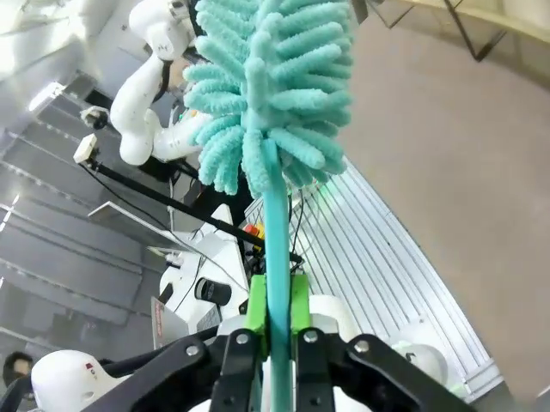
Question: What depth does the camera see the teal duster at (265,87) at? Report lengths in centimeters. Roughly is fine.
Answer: 10 centimeters or so.

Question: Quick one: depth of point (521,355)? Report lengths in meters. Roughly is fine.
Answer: It's 0.33 meters away.

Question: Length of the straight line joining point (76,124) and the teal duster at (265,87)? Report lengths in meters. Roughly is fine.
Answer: Approximately 5.29 meters.

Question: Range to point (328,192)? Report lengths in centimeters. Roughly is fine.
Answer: About 100 centimeters.

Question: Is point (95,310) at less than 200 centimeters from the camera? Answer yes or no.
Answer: no

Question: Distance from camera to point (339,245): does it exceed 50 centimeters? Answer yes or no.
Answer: yes

